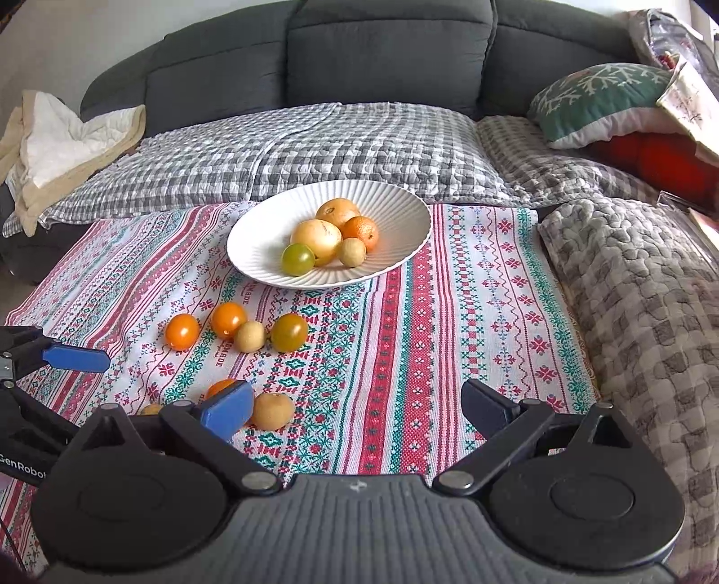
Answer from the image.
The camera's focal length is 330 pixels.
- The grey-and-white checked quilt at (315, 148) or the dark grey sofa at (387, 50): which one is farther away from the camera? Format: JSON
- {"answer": "dark grey sofa"}
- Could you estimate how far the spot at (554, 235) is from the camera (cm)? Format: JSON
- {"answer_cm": 31.4}
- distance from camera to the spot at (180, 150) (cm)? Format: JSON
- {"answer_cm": 56.2}
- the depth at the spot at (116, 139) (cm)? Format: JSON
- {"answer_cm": 88.5}
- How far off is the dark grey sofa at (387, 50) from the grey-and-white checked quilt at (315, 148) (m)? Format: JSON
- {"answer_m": 0.495}
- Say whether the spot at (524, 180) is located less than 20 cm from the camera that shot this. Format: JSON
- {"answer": false}
